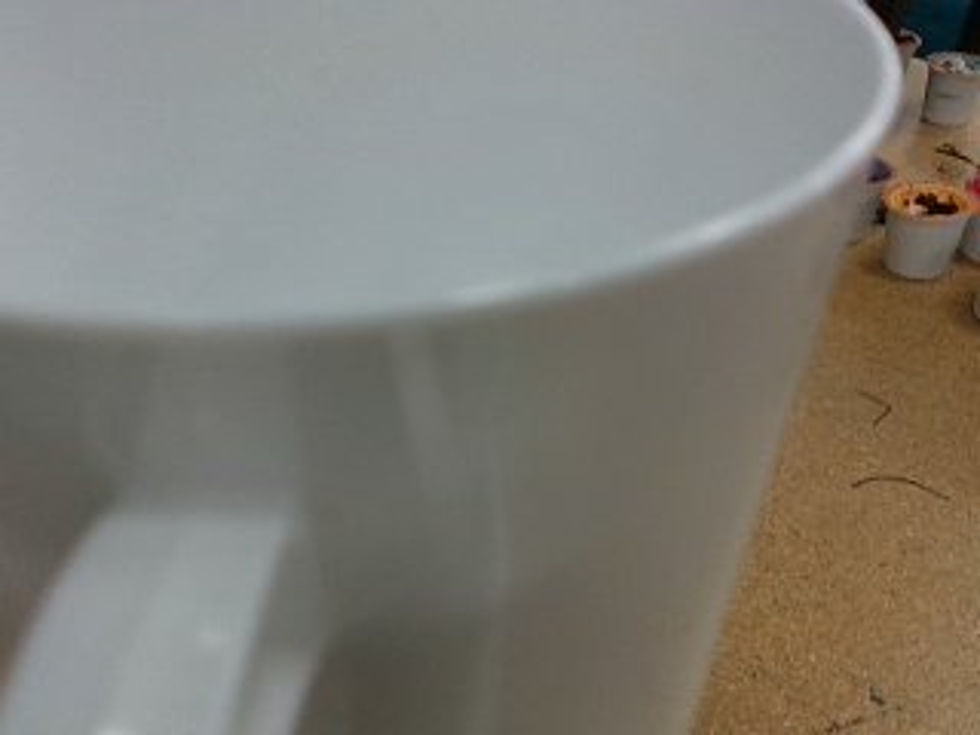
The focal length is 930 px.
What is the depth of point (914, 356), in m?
0.489
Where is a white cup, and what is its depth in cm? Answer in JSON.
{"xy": [953, 71], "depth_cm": 70.2}
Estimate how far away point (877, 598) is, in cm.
36.6
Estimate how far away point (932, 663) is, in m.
0.343
